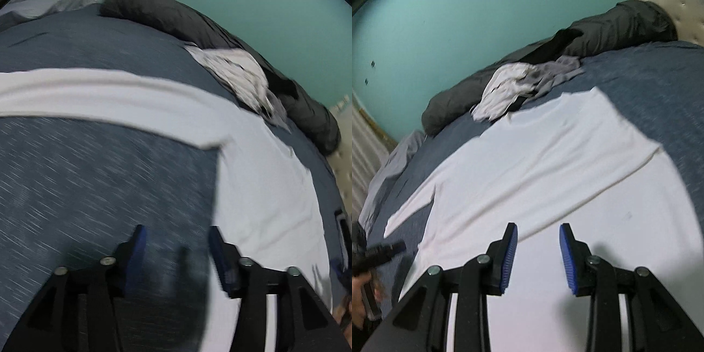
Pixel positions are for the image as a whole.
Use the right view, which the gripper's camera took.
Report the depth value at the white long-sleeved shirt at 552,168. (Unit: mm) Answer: Roughly 244 mm from the viewpoint.
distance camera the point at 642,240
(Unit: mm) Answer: The depth is 118 mm.
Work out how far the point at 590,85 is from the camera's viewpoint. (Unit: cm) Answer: The depth is 40.3 cm.
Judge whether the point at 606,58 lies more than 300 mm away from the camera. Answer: yep
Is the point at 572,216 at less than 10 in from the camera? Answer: yep
